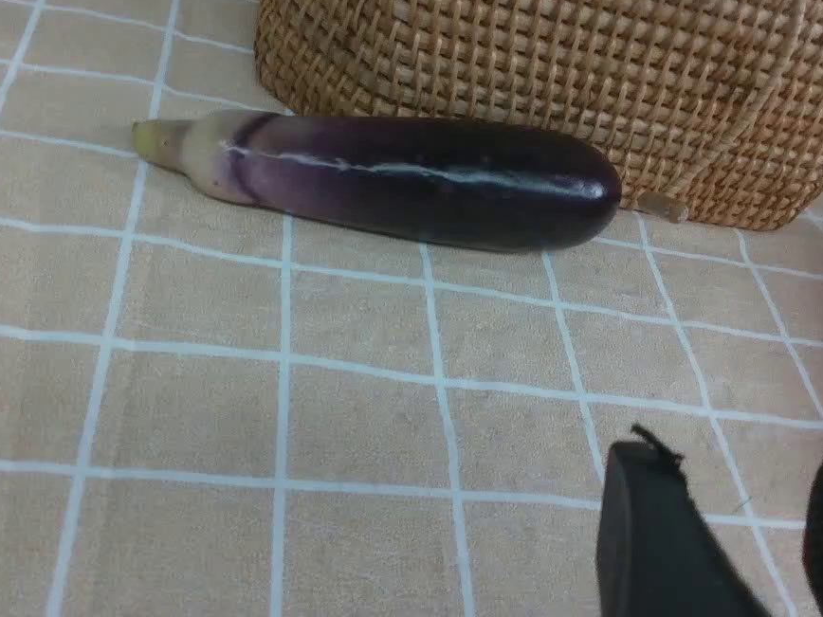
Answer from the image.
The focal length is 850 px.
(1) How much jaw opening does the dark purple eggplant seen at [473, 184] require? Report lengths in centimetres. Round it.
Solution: about 4 centimetres
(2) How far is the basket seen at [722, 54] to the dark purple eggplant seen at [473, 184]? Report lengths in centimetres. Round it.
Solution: about 9 centimetres
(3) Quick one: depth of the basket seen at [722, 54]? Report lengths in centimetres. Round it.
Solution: about 29 centimetres
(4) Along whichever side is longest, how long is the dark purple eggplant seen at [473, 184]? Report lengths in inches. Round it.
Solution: about 7 inches
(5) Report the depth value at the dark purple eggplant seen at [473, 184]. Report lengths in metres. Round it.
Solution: about 0.29 metres
